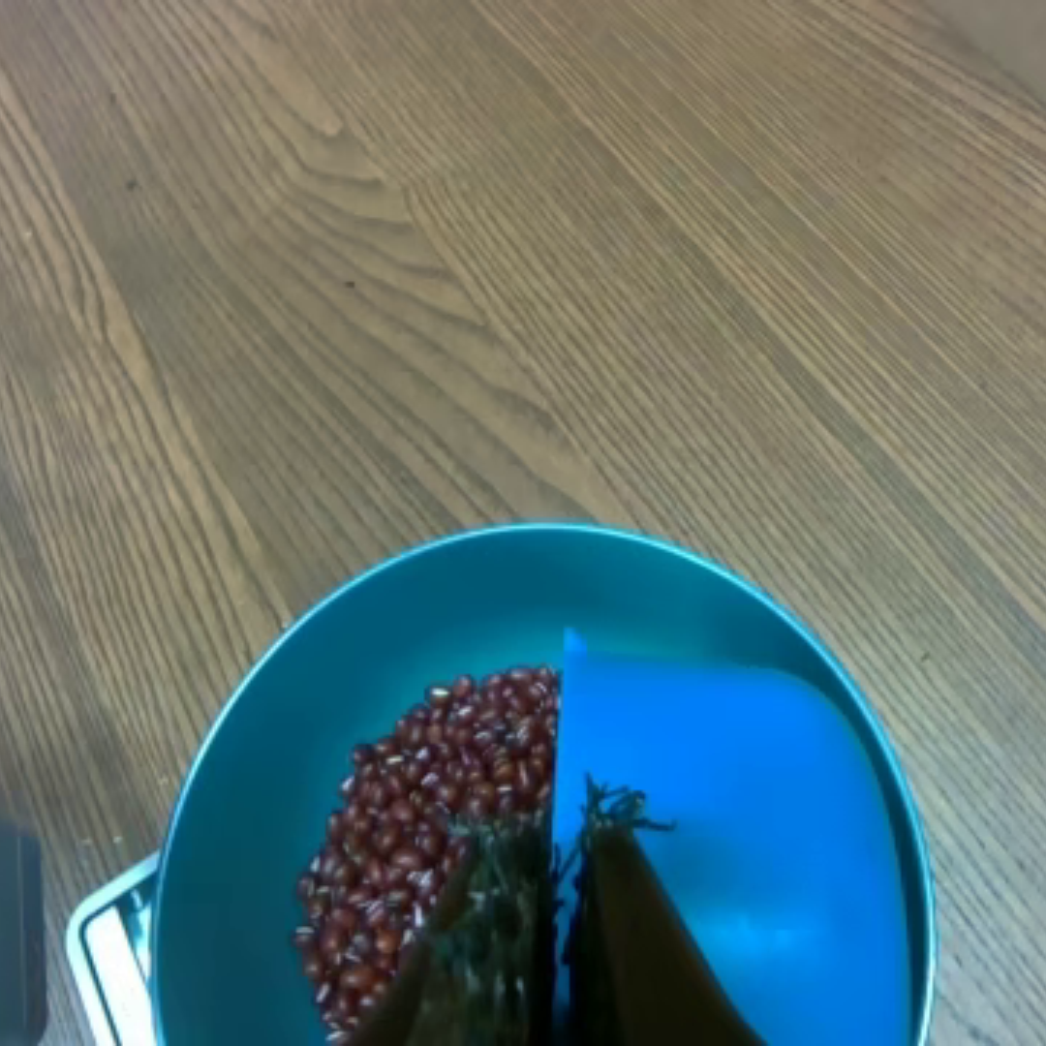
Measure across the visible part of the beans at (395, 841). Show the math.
Actual size ≈ 9.6 cm
Edges: (302, 955), (536, 670)
Size in pixels = √((536 − 302)² + (955 − 670)²) = 369 px
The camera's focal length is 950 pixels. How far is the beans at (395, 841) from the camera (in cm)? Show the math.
Depth = focal length × actual size ÷ size in pixels = 950 × 9.6 ÷ 369 = 24.7 cm
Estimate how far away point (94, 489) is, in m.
0.37
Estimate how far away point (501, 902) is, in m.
0.07
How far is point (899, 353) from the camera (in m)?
0.36
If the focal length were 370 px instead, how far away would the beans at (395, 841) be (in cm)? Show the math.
Depth = focal length × actual size ÷ size in pixels = 370 × 9.6 ÷ 369 = 9.6 cm
